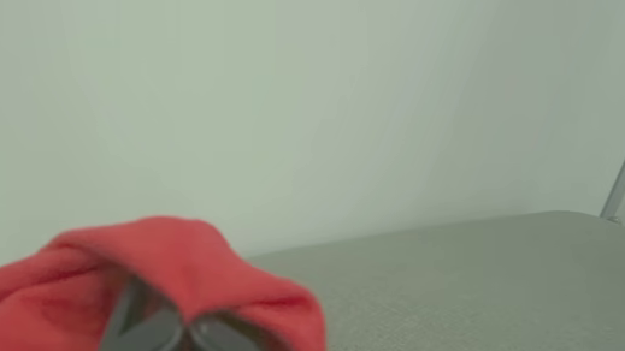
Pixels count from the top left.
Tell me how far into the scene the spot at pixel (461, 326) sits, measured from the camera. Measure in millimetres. around 717mm
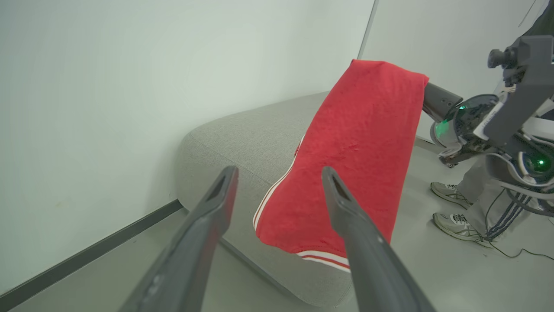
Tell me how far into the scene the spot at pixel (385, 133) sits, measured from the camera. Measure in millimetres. around 221mm
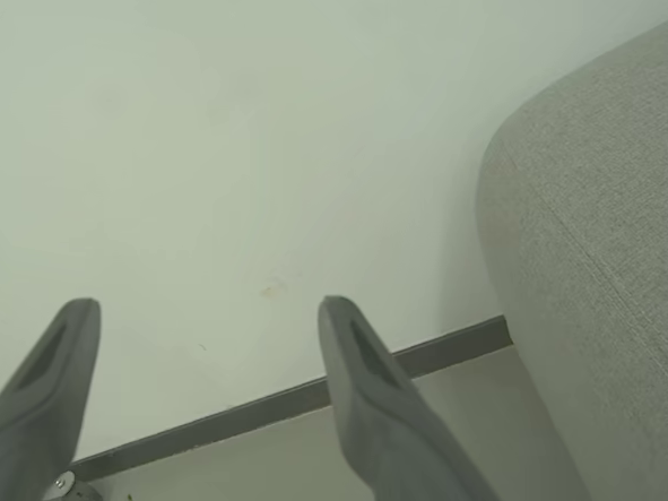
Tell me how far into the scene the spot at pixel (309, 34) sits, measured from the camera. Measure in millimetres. around 510mm
